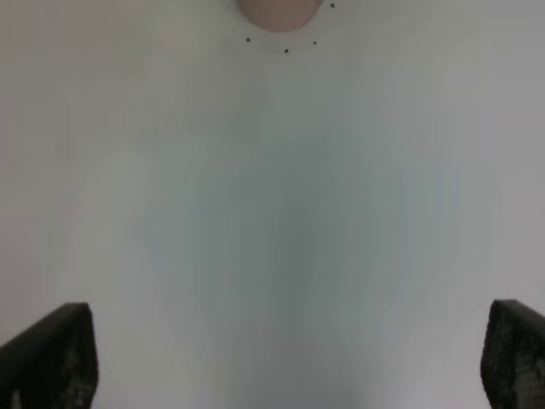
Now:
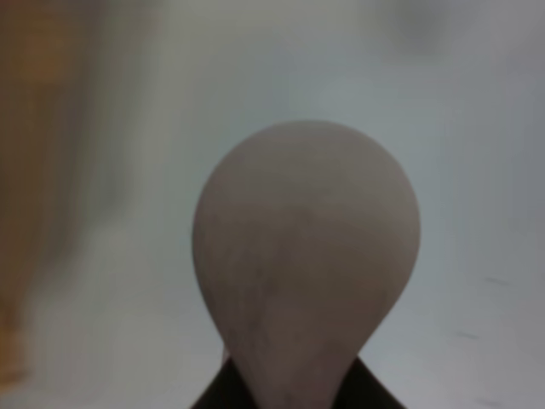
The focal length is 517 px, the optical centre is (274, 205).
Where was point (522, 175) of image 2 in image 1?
out of view
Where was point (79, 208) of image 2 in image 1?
out of view
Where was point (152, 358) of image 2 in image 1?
out of view
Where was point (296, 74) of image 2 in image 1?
out of view
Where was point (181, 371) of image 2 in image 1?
[18, 90]
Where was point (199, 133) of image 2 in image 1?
out of view
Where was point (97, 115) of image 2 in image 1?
out of view
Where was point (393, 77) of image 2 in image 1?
out of view
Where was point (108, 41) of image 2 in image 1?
out of view
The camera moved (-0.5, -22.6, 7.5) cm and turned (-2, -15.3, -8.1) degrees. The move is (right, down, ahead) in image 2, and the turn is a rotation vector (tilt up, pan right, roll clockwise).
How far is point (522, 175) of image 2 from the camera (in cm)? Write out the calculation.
Same point in image 1: out of view, so can't triangulate
Depth by eye ~ 29.2 cm
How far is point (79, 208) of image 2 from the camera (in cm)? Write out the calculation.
Same point in image 1: out of view, so can't triangulate
Depth by eye ~ 36.3 cm
